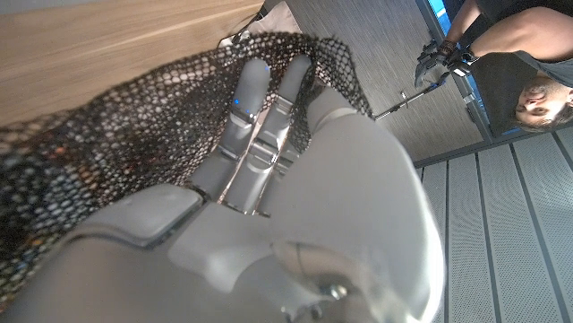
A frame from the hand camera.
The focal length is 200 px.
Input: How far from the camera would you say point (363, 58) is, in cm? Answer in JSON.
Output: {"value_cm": 160.0}
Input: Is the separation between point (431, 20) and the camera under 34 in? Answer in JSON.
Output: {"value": false}
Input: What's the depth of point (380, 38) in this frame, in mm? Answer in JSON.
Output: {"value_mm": 1474}
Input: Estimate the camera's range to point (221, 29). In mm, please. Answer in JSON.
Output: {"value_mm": 581}
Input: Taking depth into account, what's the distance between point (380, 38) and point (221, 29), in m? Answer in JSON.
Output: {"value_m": 1.346}
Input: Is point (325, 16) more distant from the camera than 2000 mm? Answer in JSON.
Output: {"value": false}
